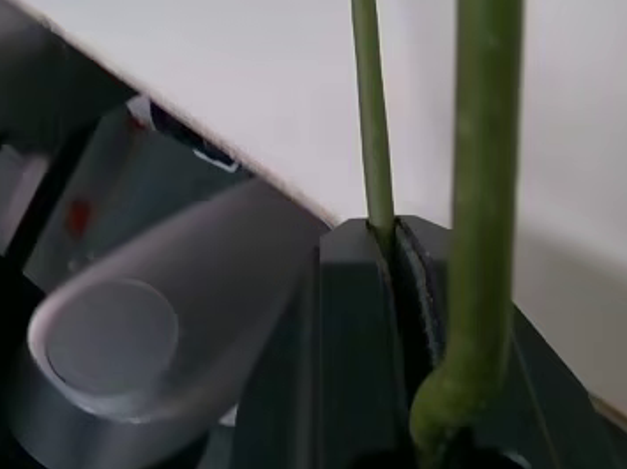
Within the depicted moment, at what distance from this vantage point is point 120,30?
158 mm

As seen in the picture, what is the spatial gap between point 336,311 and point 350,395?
10 millimetres

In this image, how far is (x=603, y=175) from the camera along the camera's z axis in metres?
0.112

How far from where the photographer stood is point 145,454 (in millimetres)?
293

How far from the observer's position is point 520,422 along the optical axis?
63mm

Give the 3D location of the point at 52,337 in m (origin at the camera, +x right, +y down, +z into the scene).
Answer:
(-0.107, 0.042, 0.288)

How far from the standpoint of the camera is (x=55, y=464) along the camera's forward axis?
0.290 m

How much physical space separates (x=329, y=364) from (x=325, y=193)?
0.069 m

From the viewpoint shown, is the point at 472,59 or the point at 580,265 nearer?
the point at 472,59

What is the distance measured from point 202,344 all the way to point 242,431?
23.7 centimetres

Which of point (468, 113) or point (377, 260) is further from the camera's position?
point (377, 260)

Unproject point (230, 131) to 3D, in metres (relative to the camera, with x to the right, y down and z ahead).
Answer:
(-0.017, -0.022, 0.144)

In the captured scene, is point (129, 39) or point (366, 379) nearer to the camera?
point (366, 379)

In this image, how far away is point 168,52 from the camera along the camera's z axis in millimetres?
152

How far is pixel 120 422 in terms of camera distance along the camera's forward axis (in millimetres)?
286

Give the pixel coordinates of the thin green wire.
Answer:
(488, 14)

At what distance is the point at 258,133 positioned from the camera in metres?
0.140
